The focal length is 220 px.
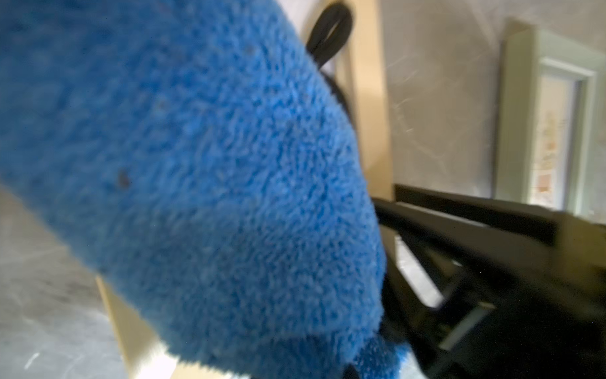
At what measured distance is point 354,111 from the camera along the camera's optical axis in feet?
0.42

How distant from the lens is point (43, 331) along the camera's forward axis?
92mm

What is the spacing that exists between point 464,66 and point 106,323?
27.7cm

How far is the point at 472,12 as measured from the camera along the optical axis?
6.86 inches

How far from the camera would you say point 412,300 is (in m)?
0.11

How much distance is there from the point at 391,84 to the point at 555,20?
0.741ft

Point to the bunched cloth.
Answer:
(186,164)

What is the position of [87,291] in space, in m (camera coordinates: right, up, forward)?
(-0.097, -0.043, 0.097)

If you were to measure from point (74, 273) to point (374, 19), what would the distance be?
7.59 inches

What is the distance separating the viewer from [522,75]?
0.627ft

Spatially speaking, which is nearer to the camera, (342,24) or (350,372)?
(350,372)

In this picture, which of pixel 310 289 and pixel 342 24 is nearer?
pixel 310 289

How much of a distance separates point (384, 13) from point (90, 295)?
0.21 meters

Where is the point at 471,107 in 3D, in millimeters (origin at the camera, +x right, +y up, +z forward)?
(140, 64, 187)

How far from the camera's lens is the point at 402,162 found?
0.534ft

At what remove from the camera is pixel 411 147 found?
0.17m

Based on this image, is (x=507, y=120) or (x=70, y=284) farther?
(x=507, y=120)

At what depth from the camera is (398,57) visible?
149 millimetres
